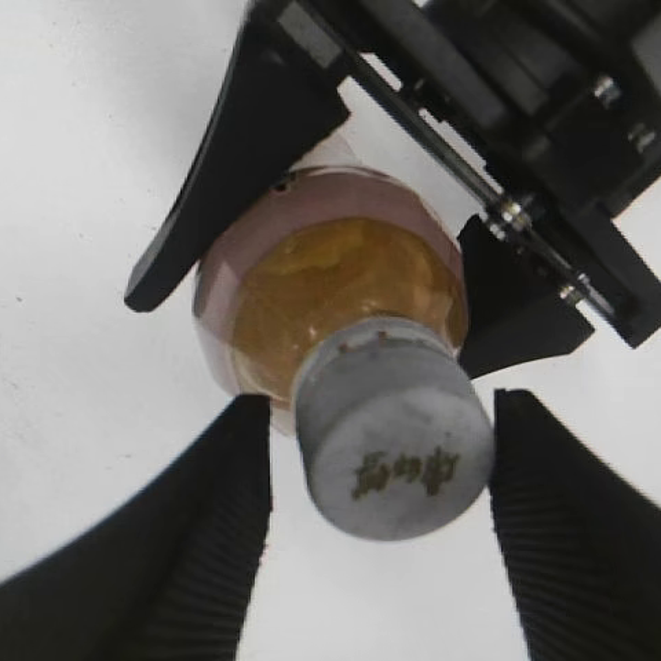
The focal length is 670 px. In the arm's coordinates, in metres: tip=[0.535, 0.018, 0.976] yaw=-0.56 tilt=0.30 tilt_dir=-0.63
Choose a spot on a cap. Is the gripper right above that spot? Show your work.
Cap: pixel (386, 448)
Going straight down, the gripper lands at: (386, 447)
Offset right in the picture ≈ -0.006 m
Offset up in the picture ≈ 0.013 m
Picture right, in the arm's axes = (cos(yaw), sin(yaw)) = (cos(-0.56), sin(-0.56)) = (0.847, -0.531)
Picture up, in the arm's axes = (-sin(yaw), cos(yaw)) = (0.531, 0.847)
Move = offset right × picture right + offset up × picture up = -0.006 × (0.847, -0.531) + 0.013 × (0.531, 0.847) = (0.002, 0.014) m
Target = tip + move = (0.535, 0.018) + (0.002, 0.014) = (0.537, 0.032) m
Length of the move = √(0.002² + 0.014²) = 0.014 m
Lined up (within 0.02 m)? 0.014 < 0.02, so yes
